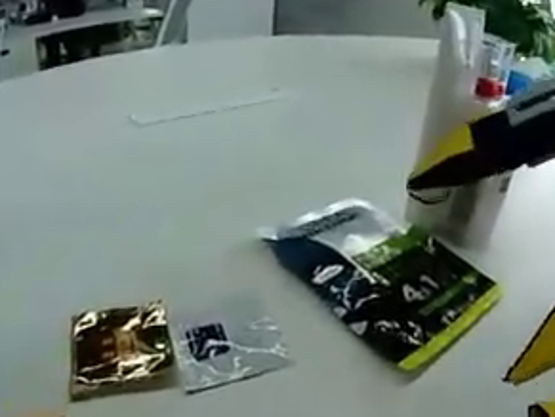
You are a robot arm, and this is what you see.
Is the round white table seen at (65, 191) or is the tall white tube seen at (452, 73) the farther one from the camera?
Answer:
the round white table
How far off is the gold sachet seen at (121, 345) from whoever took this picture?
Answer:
~220 millimeters
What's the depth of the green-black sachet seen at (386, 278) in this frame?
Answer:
~274 millimeters
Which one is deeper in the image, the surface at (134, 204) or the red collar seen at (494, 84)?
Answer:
the surface at (134, 204)
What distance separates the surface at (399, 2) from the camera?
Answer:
~2662 millimeters
